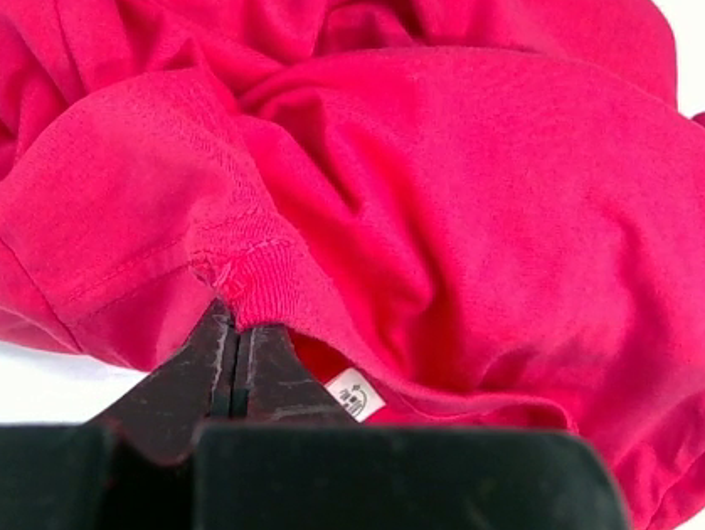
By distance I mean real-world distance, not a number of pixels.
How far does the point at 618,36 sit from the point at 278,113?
0.531 feet

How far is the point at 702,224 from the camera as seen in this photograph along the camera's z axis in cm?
24.2

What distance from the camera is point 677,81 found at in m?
0.317

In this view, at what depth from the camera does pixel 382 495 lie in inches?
1.30

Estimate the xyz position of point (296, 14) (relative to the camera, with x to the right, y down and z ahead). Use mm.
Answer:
(-19, -87, 226)

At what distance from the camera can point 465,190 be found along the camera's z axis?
21.1cm

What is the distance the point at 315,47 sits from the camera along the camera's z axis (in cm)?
23.1

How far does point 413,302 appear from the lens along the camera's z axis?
0.724ft

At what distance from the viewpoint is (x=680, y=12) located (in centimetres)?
31.2

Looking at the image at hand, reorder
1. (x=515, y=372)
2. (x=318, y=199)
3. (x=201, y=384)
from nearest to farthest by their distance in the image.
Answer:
(x=201, y=384), (x=318, y=199), (x=515, y=372)

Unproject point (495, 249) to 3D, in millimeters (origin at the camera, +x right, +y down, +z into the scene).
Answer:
(45, -5, 217)

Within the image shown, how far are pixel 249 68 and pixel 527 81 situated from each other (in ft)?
0.301

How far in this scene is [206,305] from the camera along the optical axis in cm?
14.8

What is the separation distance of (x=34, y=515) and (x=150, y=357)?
0.137m

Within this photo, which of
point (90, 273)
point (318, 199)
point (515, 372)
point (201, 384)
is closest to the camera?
point (201, 384)

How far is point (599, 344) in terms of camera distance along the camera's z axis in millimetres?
254

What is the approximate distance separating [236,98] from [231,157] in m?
0.076

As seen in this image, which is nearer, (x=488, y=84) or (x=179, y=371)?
(x=179, y=371)

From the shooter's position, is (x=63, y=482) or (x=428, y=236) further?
(x=428, y=236)

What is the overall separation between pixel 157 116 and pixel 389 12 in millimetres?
115

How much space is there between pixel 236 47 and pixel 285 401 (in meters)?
0.163

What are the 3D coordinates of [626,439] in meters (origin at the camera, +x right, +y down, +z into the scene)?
(0.111, 0.071, 0.285)

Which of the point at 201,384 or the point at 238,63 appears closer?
the point at 201,384
